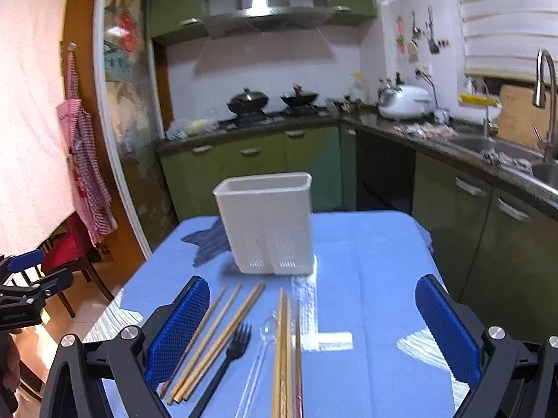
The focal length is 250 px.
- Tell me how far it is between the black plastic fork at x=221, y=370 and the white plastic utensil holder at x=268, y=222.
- 22 centimeters
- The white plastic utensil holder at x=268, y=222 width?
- 14 centimeters
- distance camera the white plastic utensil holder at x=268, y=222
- 37 centimeters
